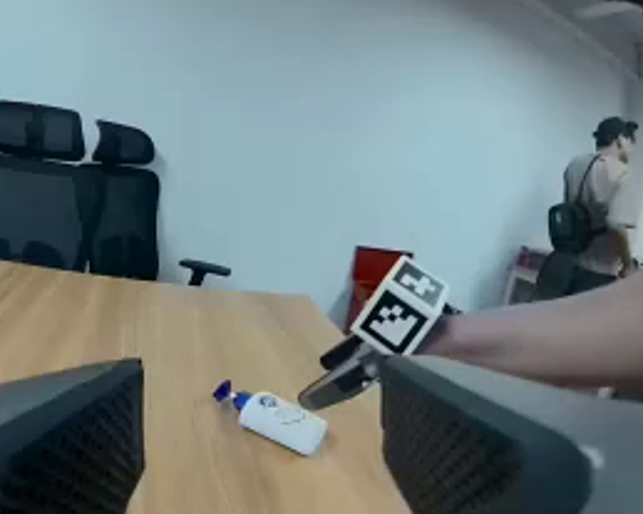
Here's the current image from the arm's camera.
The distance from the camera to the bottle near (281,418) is 0.465 m.
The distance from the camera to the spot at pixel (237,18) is 1.239 m.
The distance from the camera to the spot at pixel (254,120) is 1.393 m.
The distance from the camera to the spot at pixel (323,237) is 1.663 m.
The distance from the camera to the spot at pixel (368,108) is 1.558 m.
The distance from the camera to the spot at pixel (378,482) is 0.435 m.
